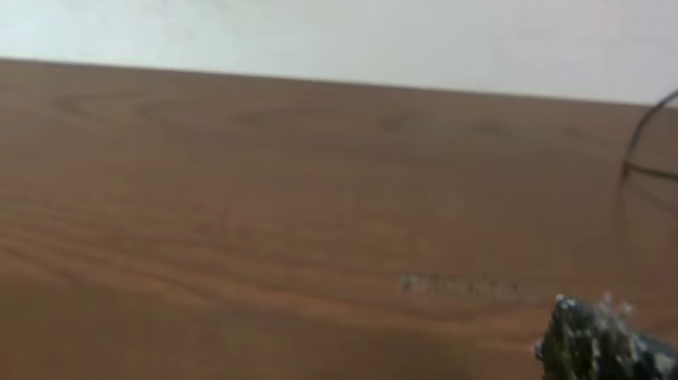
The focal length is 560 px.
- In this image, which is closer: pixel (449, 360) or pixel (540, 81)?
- pixel (449, 360)
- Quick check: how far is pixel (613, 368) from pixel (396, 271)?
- 29.0 centimeters
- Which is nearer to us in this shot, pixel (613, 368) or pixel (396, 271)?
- pixel (613, 368)
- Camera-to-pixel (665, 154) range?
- 53.0 centimeters
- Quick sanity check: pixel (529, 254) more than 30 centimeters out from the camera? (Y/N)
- Y
